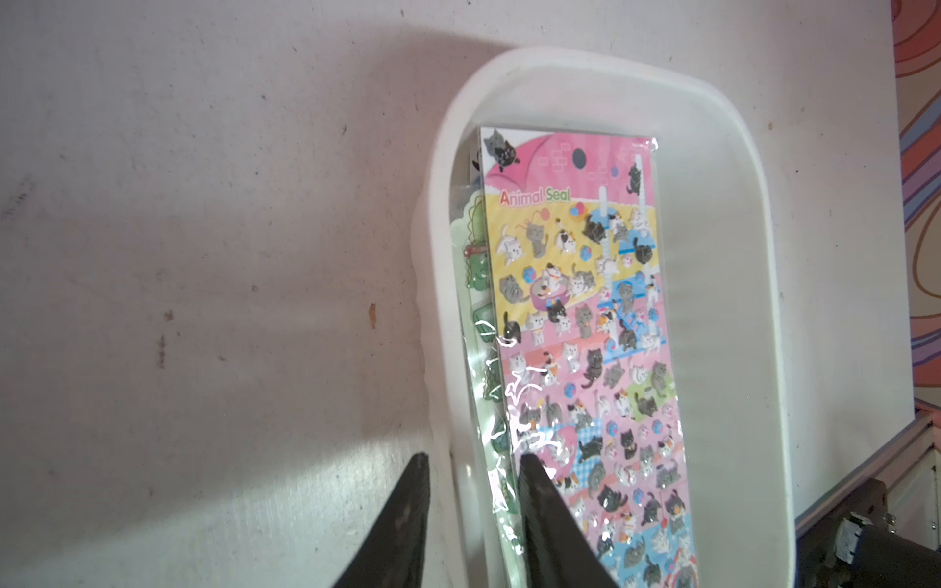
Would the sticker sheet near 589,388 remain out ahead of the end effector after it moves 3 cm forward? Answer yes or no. Yes.
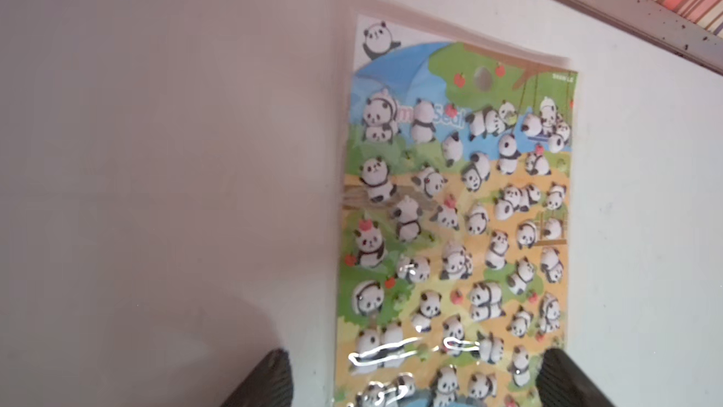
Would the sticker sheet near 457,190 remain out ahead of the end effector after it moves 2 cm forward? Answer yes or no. Yes.
